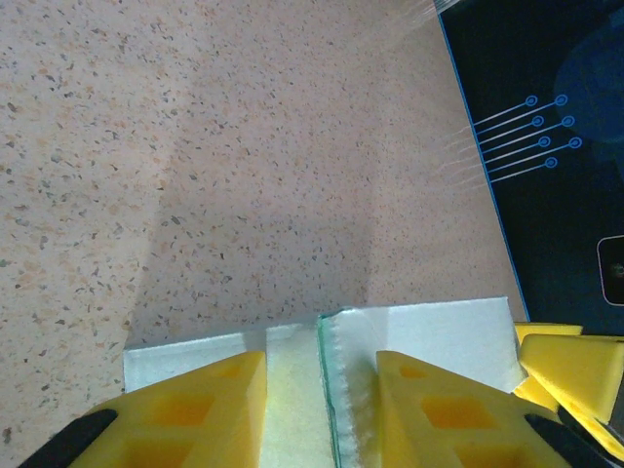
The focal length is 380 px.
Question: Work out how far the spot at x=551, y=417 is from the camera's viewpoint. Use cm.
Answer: 6.2 cm

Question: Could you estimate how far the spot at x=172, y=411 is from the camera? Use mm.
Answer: 69 mm

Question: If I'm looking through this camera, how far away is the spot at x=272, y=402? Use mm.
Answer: 93 mm

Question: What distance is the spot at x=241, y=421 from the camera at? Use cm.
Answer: 6.6 cm

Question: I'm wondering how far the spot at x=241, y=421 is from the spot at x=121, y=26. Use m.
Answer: 0.194 m

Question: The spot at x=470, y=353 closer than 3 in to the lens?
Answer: No

